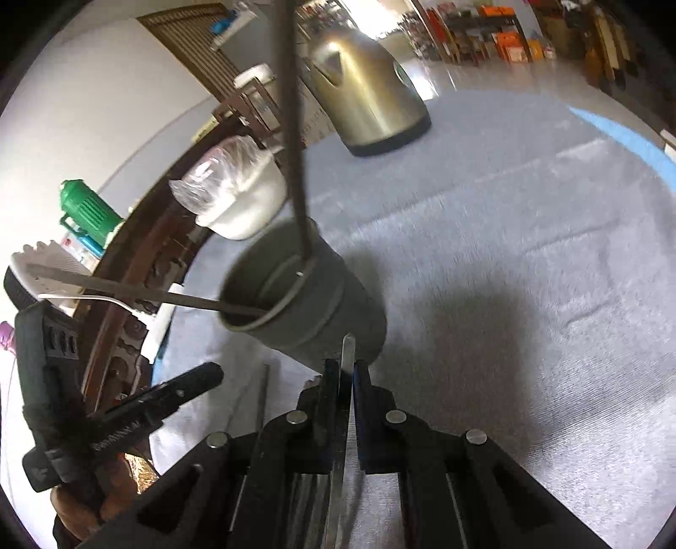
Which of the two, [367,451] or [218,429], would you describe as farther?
[218,429]

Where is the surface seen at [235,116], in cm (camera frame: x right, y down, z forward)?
(-34.7, -60.4, 65.4)

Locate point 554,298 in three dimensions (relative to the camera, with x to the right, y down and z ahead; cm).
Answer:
(15.1, -0.1, 13.8)

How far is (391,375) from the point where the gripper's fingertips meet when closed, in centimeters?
6.4

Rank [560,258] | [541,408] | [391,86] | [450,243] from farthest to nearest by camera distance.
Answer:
[391,86], [450,243], [560,258], [541,408]

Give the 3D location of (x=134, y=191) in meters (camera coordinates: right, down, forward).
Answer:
(-1.302, -0.684, 1.160)

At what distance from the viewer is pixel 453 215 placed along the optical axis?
0.737 ft

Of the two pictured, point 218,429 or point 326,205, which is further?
point 326,205

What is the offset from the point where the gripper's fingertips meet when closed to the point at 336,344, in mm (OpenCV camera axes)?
(-3, -9, 29)

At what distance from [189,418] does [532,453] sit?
36.1cm

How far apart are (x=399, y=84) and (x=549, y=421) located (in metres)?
0.420

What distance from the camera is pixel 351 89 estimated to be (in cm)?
27.4

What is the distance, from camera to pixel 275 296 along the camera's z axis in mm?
186

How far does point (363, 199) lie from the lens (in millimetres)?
314

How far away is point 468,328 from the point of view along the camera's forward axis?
0.167m

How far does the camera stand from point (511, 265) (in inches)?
6.67

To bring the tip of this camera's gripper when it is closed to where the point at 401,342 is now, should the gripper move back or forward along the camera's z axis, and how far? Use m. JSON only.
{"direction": "forward", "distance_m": 0.060}

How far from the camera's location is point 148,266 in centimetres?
45.4

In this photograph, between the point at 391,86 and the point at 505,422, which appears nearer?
the point at 505,422

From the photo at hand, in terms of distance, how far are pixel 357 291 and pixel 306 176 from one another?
377 mm

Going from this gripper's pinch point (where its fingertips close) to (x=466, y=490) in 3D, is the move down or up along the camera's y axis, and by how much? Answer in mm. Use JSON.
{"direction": "down", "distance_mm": 20}

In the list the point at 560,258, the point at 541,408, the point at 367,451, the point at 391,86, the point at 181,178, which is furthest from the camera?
the point at 181,178

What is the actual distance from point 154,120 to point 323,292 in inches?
85.76

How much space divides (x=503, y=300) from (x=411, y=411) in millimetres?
101

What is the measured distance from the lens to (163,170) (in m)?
1.328

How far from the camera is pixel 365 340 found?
17.4 centimetres

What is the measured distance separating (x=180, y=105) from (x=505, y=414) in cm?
250.3
